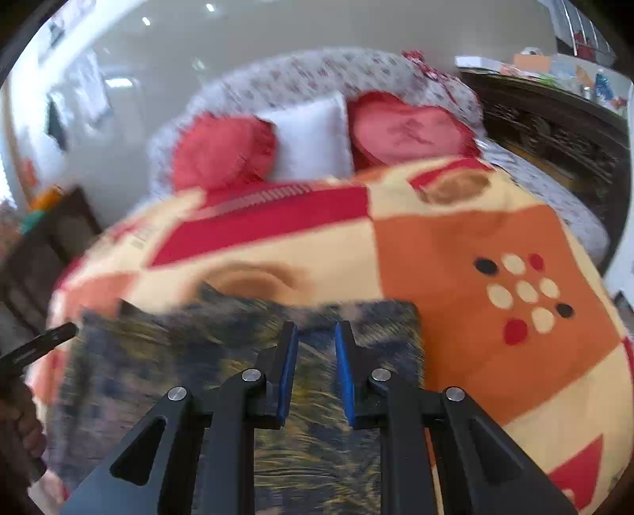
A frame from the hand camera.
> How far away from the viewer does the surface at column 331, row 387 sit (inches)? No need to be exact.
6 inches.
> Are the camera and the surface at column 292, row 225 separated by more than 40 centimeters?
Nope.
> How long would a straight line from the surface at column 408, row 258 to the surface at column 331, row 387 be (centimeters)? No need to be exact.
14 centimeters.
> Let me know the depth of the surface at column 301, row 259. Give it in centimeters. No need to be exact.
24 centimeters.
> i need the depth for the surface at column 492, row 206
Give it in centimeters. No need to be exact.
28 centimeters.
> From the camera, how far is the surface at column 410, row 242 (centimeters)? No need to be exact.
23 centimeters.
